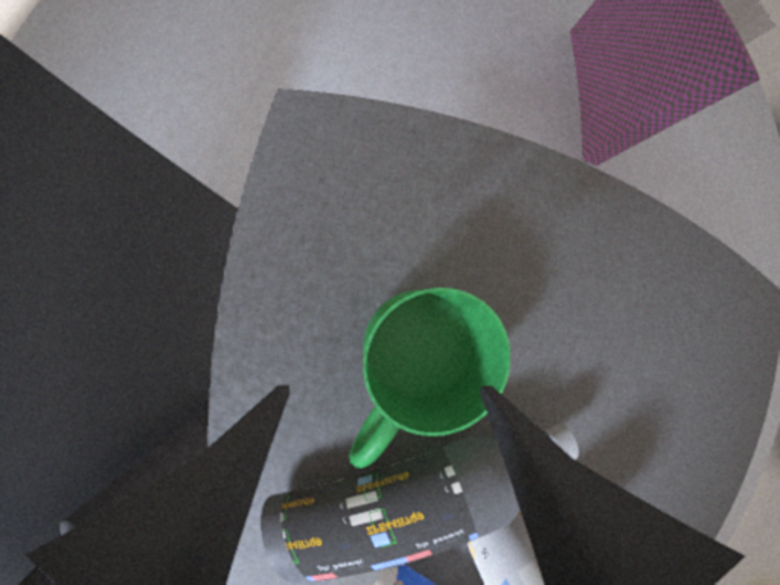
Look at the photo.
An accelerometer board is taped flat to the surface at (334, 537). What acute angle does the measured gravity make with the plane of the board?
approximately 58°

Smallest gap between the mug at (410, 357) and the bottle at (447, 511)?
approximately 0.5 inches

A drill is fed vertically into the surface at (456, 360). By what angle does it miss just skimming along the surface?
approximately 90°

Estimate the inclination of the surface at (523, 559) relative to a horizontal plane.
approximately 90°

